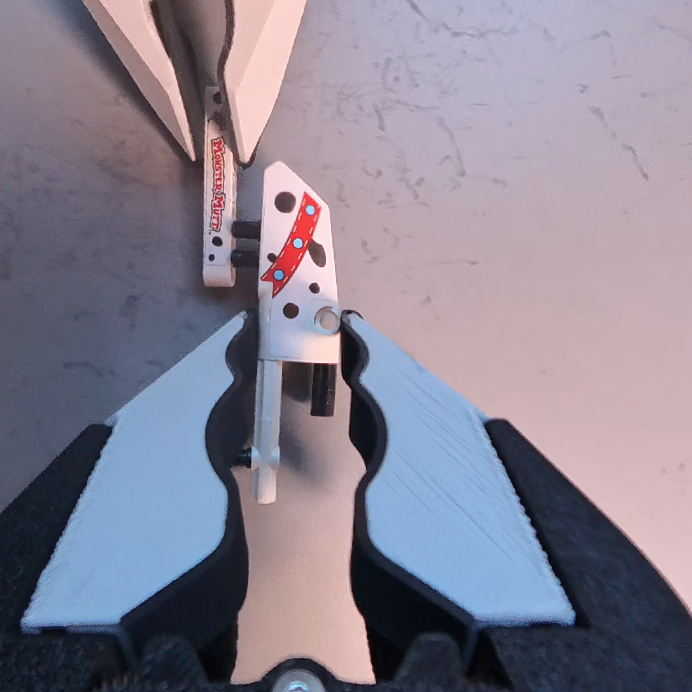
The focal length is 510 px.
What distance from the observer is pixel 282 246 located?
0.141m

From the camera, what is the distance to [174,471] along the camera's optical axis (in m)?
0.081

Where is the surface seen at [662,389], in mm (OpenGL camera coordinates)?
(114, -17, -198)

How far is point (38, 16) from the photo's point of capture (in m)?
0.138

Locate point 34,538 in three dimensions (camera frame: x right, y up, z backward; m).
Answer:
(-0.045, -0.028, -0.068)

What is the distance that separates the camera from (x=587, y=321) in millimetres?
189

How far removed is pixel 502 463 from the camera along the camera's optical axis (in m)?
0.088

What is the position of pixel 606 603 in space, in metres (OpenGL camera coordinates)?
(0.032, -0.033, -0.067)

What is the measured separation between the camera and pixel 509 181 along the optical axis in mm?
181

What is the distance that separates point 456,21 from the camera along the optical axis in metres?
0.176

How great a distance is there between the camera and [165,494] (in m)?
0.076

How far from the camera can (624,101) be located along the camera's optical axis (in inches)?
7.66
